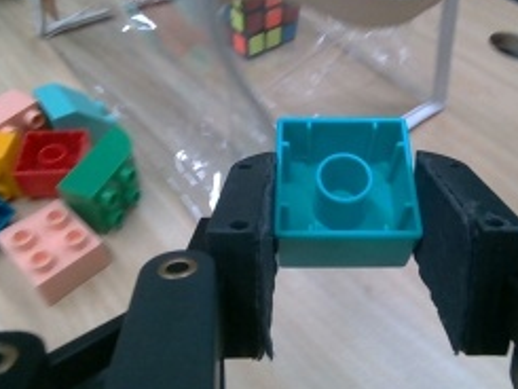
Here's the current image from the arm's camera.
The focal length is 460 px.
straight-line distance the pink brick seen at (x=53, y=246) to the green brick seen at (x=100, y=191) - 3.1 centimetres
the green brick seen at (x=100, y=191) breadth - 3.7 centimetres
